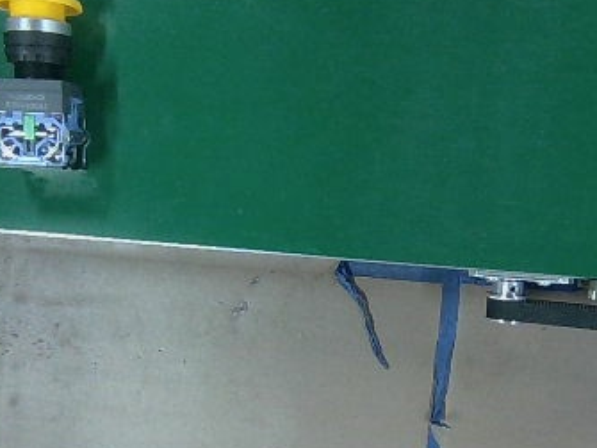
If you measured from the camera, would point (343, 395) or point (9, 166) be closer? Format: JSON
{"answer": "point (9, 166)"}
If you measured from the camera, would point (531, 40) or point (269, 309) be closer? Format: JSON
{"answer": "point (531, 40)"}
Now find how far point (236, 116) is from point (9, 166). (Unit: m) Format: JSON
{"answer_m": 0.105}
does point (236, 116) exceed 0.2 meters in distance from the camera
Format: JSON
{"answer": true}
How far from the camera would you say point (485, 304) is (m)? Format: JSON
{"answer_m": 0.413}
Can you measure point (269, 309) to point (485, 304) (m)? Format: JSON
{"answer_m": 0.122}
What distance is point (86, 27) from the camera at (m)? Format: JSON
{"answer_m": 0.404}
